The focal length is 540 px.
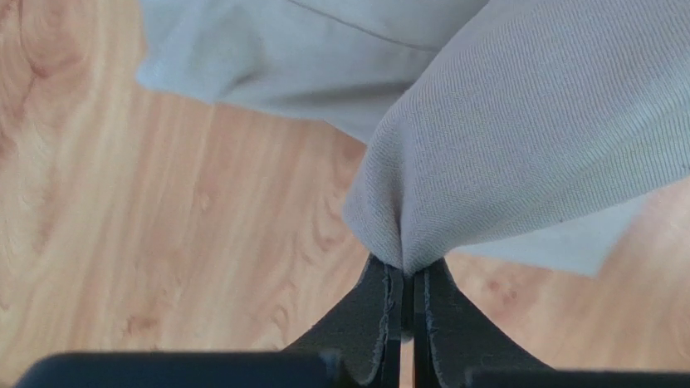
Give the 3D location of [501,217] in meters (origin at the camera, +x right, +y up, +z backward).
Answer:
(0.040, -0.006, -0.134)

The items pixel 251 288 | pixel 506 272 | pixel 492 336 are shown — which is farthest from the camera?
pixel 251 288

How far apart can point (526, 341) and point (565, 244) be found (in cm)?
6.4

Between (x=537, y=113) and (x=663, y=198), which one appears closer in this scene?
(x=537, y=113)

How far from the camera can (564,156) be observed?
0.127m

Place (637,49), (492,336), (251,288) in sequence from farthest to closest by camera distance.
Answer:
(251,288)
(637,49)
(492,336)

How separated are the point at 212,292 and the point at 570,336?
20.8 centimetres

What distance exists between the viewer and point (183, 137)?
11.86 inches

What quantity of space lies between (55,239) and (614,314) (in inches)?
12.94

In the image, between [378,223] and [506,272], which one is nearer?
[378,223]

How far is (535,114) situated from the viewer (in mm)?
124

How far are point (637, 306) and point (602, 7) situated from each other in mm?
203

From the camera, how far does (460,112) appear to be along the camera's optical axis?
12.7 centimetres

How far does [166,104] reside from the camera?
297 millimetres

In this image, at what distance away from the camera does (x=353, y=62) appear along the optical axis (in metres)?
0.246

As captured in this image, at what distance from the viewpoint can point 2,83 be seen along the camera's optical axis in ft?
1.047

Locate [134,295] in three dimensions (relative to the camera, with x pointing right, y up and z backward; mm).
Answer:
(-128, -62, -350)

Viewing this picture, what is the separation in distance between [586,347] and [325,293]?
0.488 ft

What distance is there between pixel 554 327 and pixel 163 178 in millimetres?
231

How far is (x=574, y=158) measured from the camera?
0.420 feet

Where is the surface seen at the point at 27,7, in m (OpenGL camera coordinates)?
(-0.162, 0.097, -0.298)

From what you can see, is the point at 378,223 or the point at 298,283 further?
the point at 298,283

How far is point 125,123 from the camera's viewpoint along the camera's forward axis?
0.308 meters
